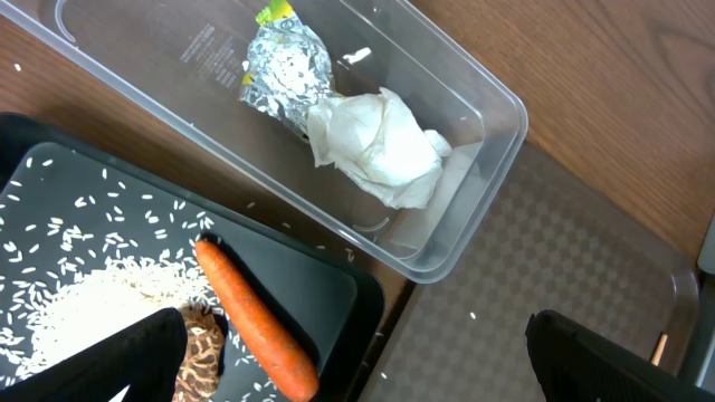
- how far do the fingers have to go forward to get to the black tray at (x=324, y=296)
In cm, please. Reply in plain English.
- About 15.4cm along the axis.
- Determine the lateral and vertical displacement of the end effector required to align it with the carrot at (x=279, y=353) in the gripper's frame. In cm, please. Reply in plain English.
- It needs 5.5cm to the left and 13.5cm down.
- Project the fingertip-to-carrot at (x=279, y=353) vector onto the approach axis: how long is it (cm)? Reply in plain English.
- Looks like 10.9cm.
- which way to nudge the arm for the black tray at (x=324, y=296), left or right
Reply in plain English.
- Going by the photo, left.
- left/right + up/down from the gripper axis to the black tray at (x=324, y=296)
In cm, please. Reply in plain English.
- Move the gripper 2.8cm to the left and 12.2cm down.
